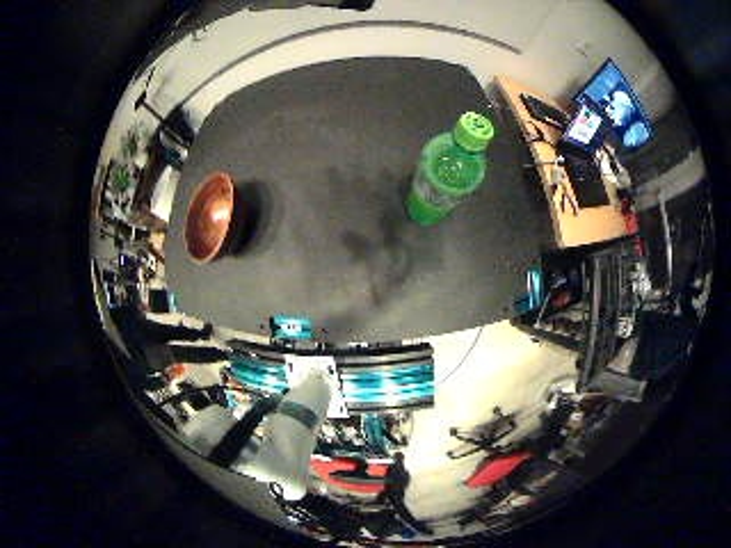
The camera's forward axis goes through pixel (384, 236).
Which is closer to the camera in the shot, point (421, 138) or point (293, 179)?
point (293, 179)

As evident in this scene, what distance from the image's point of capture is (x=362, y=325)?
0.285m

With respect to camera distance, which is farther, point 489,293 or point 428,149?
point 489,293

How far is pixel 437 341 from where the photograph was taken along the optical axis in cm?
91.7

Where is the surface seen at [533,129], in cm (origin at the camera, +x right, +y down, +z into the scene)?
(46.6, -35.0, 44.8)

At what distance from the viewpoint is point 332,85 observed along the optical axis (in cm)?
44.1

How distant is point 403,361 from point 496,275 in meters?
0.293

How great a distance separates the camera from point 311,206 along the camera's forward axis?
0.334m

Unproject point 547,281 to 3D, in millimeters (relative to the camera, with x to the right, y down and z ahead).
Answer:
(964, 342, 883)

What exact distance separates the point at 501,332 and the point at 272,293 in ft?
4.247

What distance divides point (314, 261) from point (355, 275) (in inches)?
3.35

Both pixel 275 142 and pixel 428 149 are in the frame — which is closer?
pixel 428 149

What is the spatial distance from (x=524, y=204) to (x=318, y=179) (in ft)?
1.583

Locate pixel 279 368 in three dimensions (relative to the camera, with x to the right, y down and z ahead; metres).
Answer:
(-0.314, 0.367, 0.316)

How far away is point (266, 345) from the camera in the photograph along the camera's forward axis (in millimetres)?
347

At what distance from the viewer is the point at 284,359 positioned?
0.319 metres

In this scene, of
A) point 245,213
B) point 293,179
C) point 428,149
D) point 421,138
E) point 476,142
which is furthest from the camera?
point 421,138

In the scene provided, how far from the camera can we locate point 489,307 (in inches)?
11.94

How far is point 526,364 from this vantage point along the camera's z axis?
92.3 centimetres

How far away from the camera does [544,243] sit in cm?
86.0

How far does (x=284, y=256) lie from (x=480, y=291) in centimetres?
39.5

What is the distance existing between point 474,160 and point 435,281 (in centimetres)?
22.7

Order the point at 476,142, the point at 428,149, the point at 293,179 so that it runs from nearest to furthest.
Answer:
the point at 476,142, the point at 428,149, the point at 293,179
